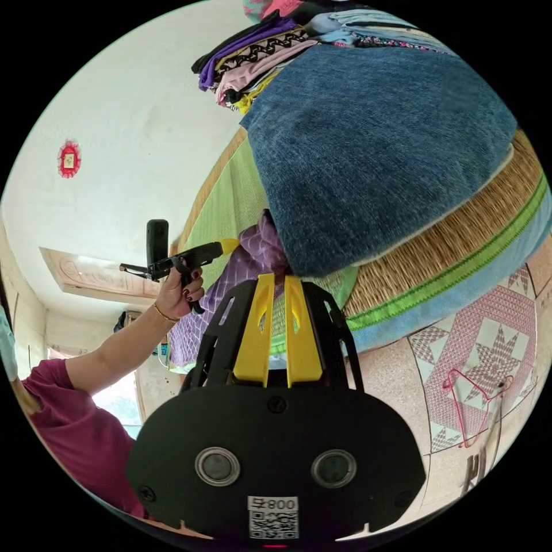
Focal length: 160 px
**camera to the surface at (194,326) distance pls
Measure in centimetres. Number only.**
71.0

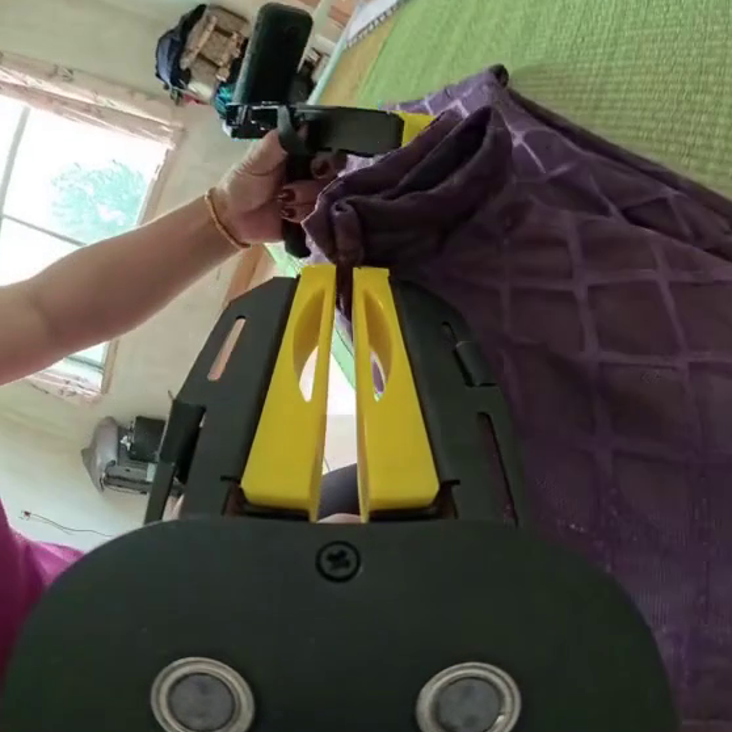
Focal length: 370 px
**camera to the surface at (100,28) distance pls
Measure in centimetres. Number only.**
238.2

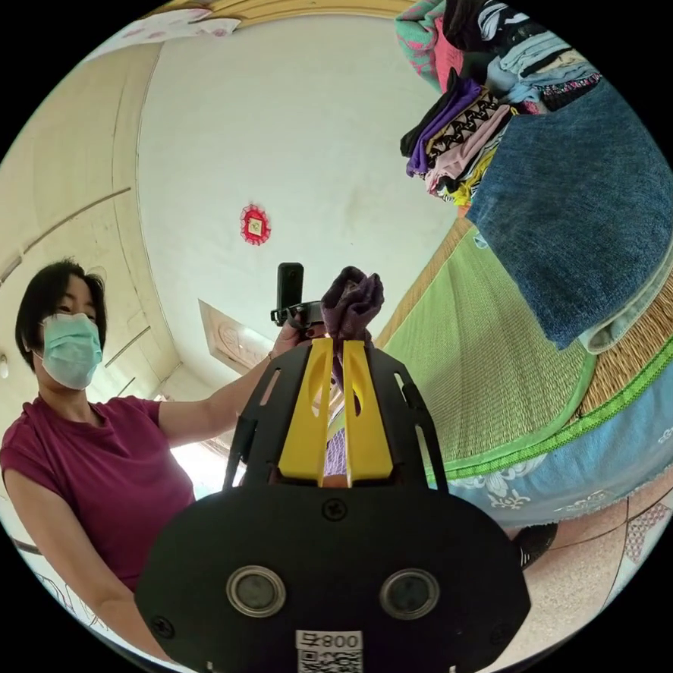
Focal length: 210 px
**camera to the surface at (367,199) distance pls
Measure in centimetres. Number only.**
153.7

